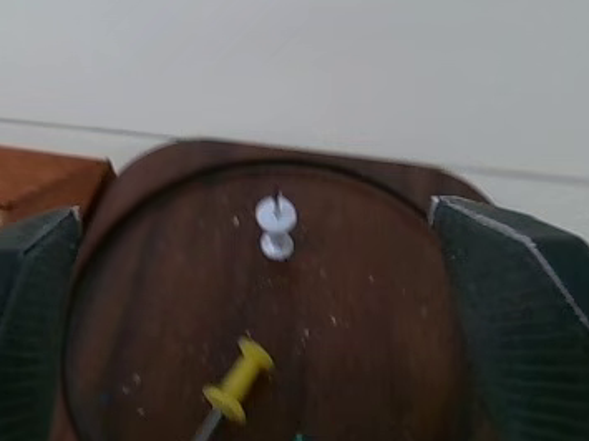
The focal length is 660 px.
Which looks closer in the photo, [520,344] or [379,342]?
[520,344]

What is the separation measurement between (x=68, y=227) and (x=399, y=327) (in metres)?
0.083

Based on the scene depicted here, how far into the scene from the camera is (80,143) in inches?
7.72

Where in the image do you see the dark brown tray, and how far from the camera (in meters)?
(369, 305), 0.153 meters

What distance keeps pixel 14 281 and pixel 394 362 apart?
0.094 metres

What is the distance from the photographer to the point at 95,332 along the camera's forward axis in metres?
0.144

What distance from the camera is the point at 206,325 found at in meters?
0.148

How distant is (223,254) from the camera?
159 millimetres

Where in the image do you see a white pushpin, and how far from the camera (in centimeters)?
[277,227], 16.2 centimeters

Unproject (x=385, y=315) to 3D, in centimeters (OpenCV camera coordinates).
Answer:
(2.0, 2.1, 15.2)

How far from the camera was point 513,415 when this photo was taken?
8.5cm

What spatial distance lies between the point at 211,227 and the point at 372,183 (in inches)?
1.70

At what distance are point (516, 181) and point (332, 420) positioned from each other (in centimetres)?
8.9

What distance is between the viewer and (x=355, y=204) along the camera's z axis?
17.0 cm

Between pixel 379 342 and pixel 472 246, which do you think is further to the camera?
pixel 379 342

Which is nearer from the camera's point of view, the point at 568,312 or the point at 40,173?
the point at 568,312

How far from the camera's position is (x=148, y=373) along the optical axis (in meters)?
0.140

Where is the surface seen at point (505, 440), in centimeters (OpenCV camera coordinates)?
(2.6, 2.7, 8.8)

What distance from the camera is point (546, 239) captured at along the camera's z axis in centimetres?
8.2
